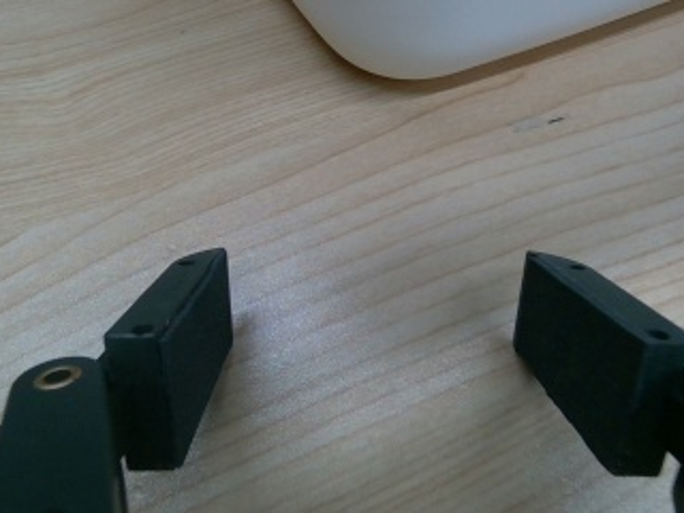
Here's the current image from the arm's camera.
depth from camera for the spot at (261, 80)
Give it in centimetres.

14.8 centimetres

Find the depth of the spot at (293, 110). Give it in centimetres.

14.2 centimetres

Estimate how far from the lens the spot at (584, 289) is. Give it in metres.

0.075 metres

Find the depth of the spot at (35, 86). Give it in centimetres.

14.3 centimetres

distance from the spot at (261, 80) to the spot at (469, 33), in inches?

2.5 inches

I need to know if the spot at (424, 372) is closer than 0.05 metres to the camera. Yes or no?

no

